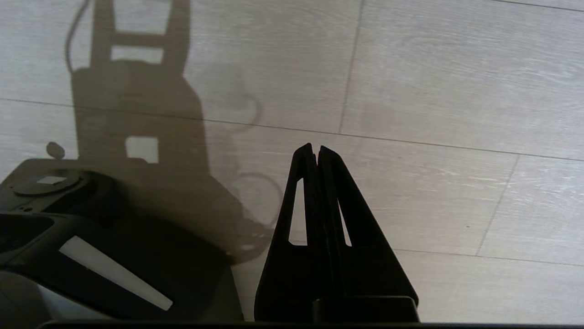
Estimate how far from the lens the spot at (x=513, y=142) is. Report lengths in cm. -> About 45.2 cm
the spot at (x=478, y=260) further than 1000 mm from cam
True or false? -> False
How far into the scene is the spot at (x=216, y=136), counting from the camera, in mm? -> About 446 mm
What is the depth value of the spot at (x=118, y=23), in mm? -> About 385 mm
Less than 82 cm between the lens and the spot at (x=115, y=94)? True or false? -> True
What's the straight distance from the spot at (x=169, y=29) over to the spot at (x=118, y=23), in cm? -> About 6.7 cm
